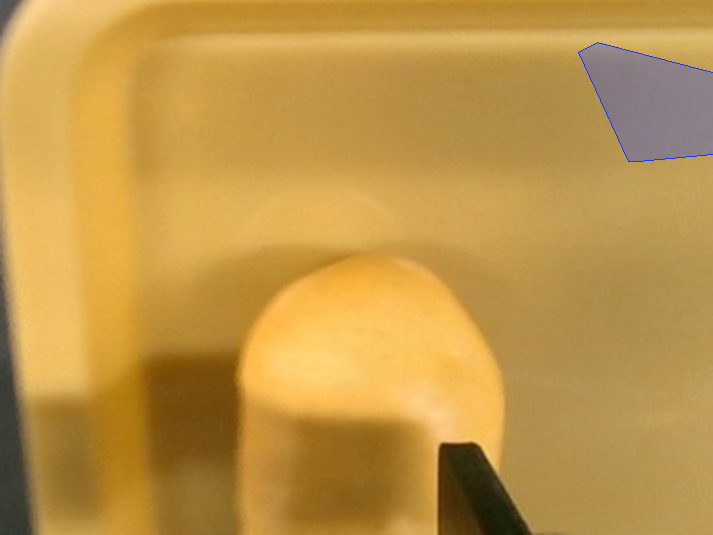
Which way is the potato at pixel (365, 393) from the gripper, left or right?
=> right
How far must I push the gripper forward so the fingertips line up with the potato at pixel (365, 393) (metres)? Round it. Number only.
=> 0.01
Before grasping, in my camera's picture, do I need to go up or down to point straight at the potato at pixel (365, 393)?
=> up
